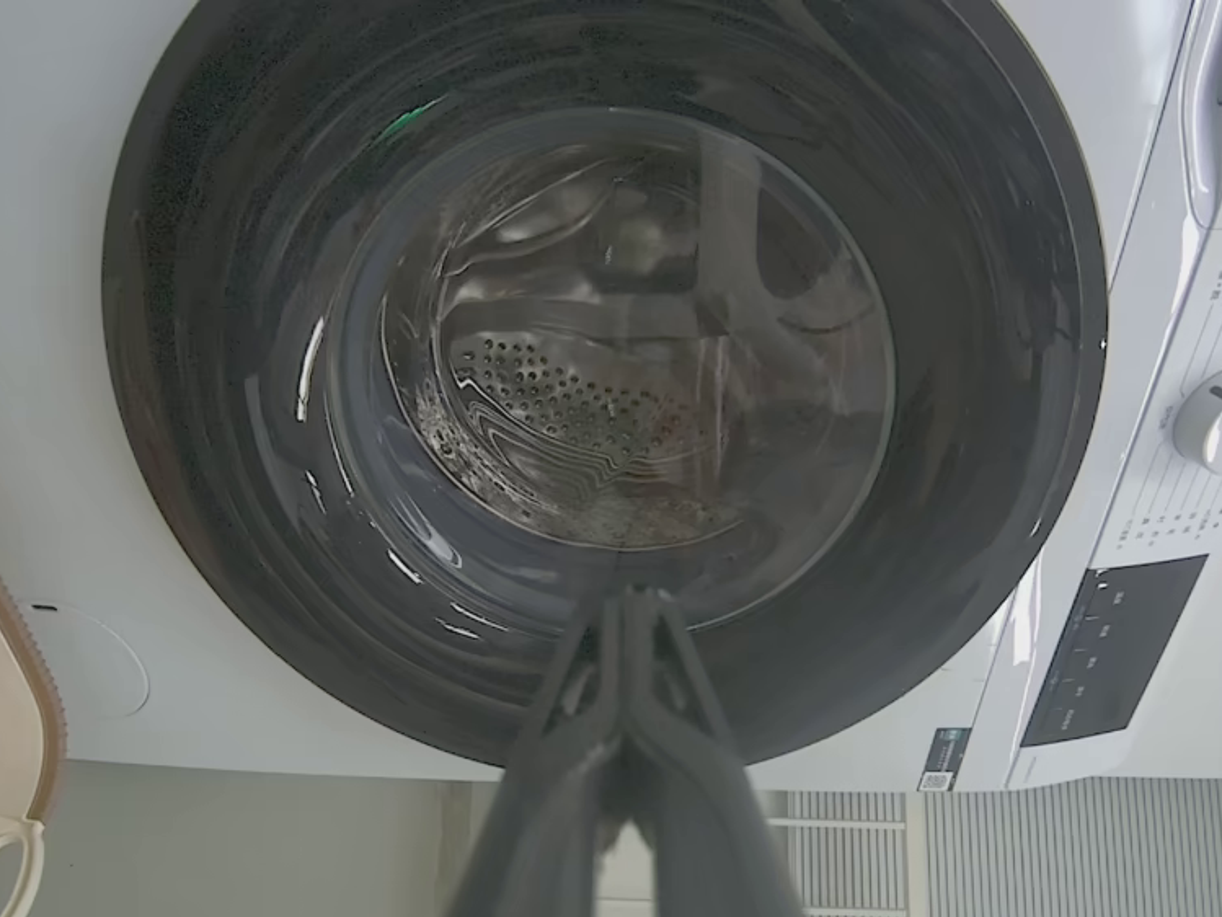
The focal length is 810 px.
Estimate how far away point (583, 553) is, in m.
0.547
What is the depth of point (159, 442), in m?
0.427
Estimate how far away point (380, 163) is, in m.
0.375
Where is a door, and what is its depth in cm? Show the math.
Pixel: (222, 408)
Edge pixels: (113, 382), (1097, 382)
Span in the image = 1097 - 113 = 984 px
Real span: about 48.9 cm
Distance = focal length * real span / span in the image = 810 * 48.9 / 984 = 40.3 cm
